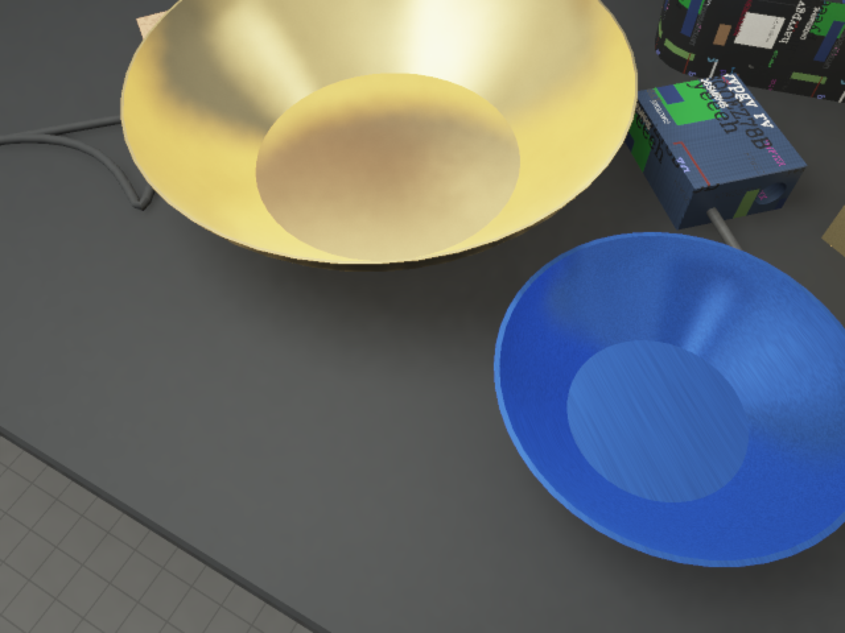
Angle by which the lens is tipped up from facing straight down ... 33°
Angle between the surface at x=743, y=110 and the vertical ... 90°
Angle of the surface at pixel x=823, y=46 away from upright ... 0°
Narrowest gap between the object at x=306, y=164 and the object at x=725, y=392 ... 0.017 m
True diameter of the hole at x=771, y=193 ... 0.016 m
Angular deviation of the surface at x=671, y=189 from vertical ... 0°
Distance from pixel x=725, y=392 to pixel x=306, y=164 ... 0.252 m
